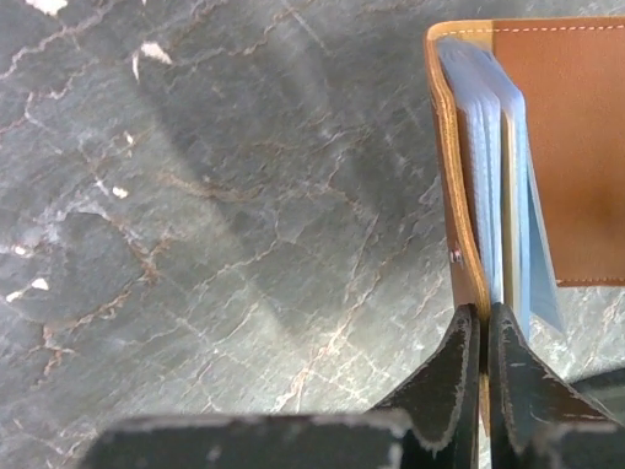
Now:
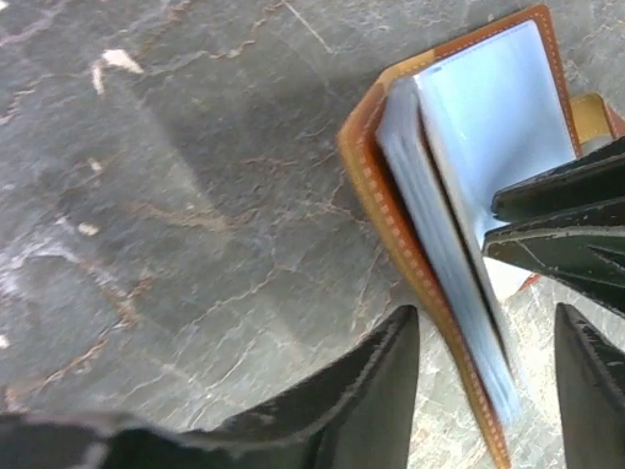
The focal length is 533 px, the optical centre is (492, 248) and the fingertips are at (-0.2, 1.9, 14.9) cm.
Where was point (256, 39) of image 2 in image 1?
[266, 41]
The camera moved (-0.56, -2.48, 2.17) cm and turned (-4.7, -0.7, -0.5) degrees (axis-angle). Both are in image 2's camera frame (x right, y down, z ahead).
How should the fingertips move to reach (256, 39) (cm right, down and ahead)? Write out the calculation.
Same point in image 1: (266, 41)
Lens distortion: small
With the camera's turn undone = (266, 41) rotated by (4.7, 0.7, 0.5) degrees = (268, -12)
Disparity in y = -12 − 39 = -51 px
Pixels from centre = -12 − 248 = -260 px
Depth = (focal length × move down − pixels from centre × move ahead) ÷ disparity = (533 × (-2.48) − (-260) × 2.17) ÷ (-51) = (-1321.84 − (-564.2)) ÷ (-51) = -757.64 ÷ (-51) = 14.9 cm
Right of the camera = (x − centre x) × depth ÷ focal length = (256 − 492) × 14.9 ÷ 533 = -6.6 cm
Down from the camera = (y − centre y) × depth ÷ focal length = (39 − 248) × 14.9 ÷ 533 = -5.8 cm
Offset = (right, down, depth) − fingertips = (-6.6, -5.8, 14.9) − (-0.2, 1.9, 14.9) = (-6.4, -7.7, 0.0) cm
Between the fingers? no
